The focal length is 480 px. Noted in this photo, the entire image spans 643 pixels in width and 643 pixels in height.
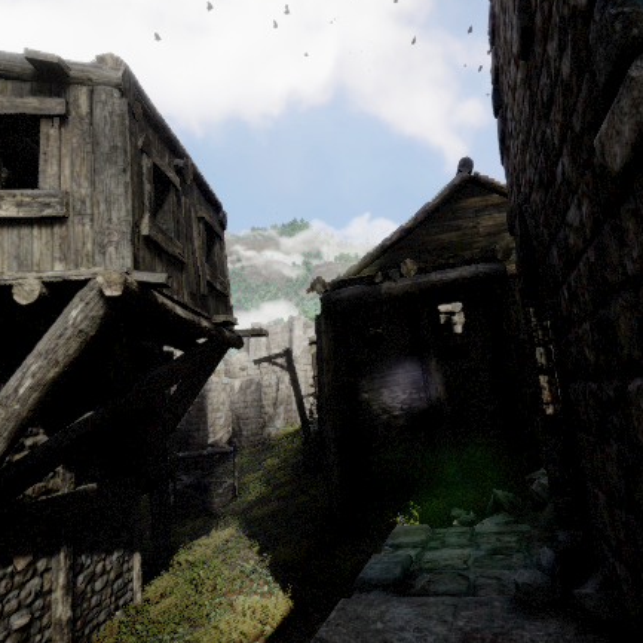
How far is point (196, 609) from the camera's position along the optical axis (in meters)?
8.20

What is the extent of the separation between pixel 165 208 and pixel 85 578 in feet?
19.8

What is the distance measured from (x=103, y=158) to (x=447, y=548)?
20.8 feet

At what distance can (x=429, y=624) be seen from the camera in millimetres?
3847

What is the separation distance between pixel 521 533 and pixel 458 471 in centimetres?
599

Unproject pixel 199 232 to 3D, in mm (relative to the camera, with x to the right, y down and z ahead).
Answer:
(-2186, -1643, 8994)

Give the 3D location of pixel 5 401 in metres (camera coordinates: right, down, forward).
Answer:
(-3.34, 0.85, 5.50)

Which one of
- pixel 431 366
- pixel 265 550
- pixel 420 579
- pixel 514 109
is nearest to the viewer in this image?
pixel 420 579

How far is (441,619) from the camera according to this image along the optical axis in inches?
153

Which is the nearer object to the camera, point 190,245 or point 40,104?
point 40,104

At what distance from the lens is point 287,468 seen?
1980cm

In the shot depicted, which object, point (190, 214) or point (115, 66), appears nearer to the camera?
point (115, 66)

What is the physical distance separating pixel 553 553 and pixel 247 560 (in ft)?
25.5

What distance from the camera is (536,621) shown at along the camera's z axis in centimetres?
363

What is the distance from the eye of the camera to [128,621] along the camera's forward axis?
9047 millimetres

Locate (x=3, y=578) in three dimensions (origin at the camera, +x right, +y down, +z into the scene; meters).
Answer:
(-3.94, 3.22, 6.52)

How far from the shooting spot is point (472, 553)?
5573 mm

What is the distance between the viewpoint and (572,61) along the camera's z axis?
106 inches

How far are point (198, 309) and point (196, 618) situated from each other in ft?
16.3

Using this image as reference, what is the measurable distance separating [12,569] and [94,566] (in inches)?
77.1

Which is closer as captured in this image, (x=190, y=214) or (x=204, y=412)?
(x=190, y=214)

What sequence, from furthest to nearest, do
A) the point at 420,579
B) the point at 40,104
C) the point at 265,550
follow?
the point at 265,550
the point at 40,104
the point at 420,579

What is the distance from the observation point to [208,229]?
9642mm
